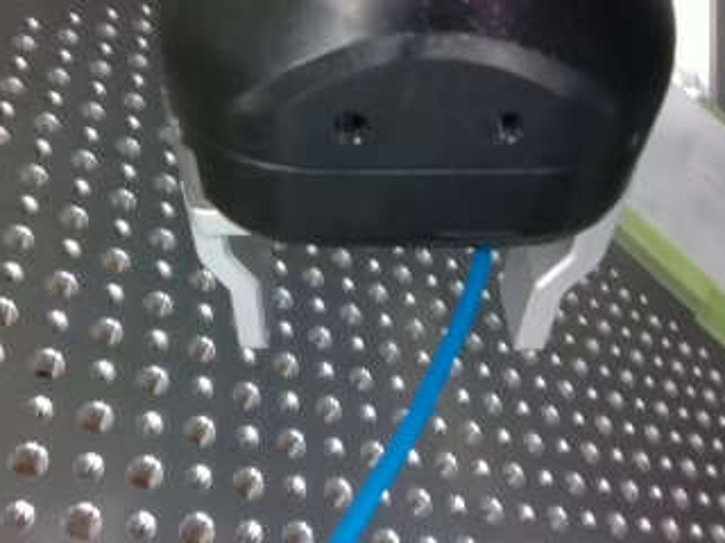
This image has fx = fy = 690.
[request] How far is the surface at x=630, y=234 from me, looking through this camera?
[reply] 413 mm.
[request] Report the depth value at the table at x=23, y=340.
[reply] 184 mm.
[request] distance camera the surface at x=549, y=378
[reply] 285 mm.
[request] How much farther than the surface at x=660, y=516 is the surface at x=658, y=207 from the camera?
[reply] 203 mm.
[request] Is the surface at x=279, y=444 or the surface at x=626, y=238 the nearer one?
[reply] The surface at x=279, y=444.
